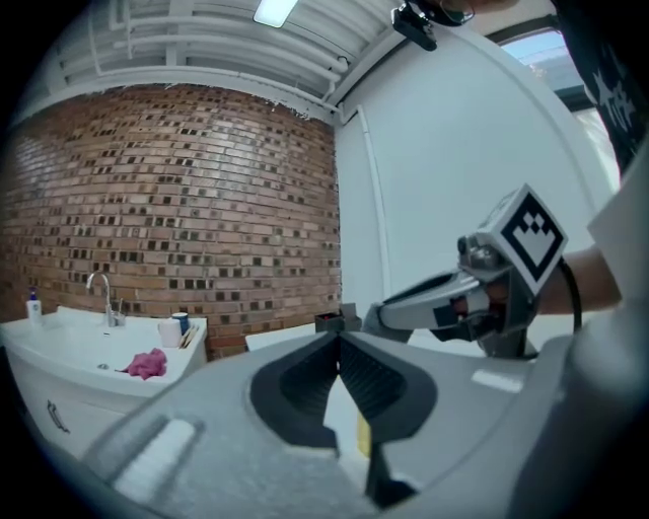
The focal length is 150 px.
Depth to point (x=231, y=204), please. In meters, please. Digits only.
Answer:
0.712
distance camera point (x=359, y=247)
In meters, please. Digits only.
Answer:
0.938
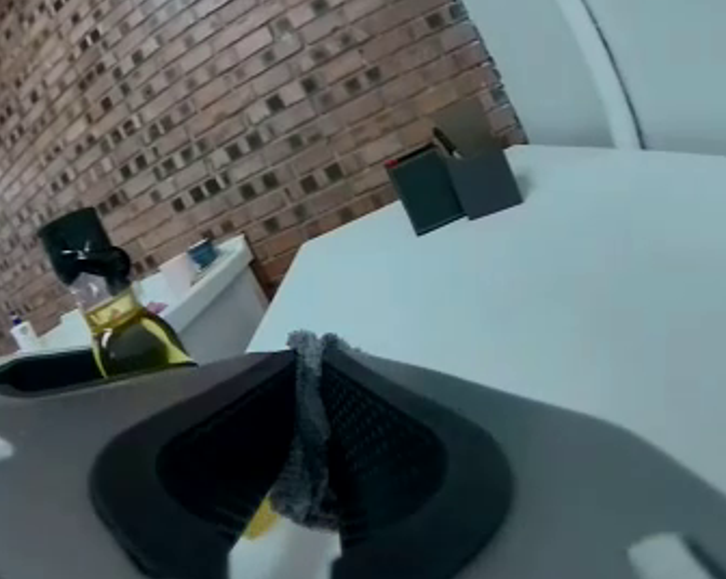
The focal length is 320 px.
Depth to point (x=338, y=7), please. In meters, please. Digits only.
Answer:
0.608
distance camera point (x=197, y=266)
In meters, please. Digits only.
Answer:
0.787
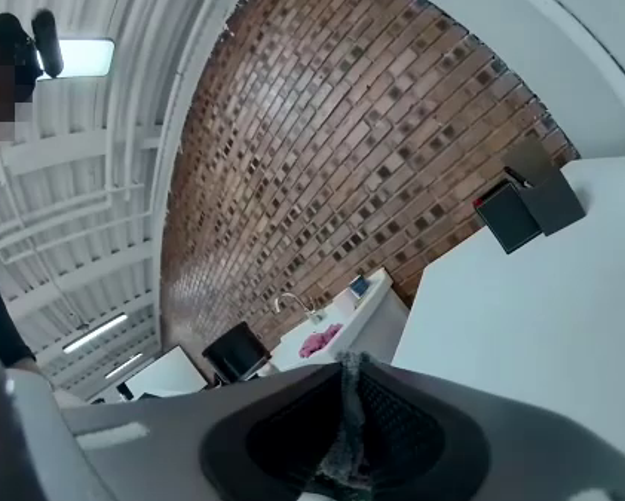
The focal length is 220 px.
Depth to point (x=196, y=268), please. In meters, please. Digits only.
Answer:
2.017
distance camera point (x=533, y=250)
In meters, please. Digits only.
Answer:
0.265
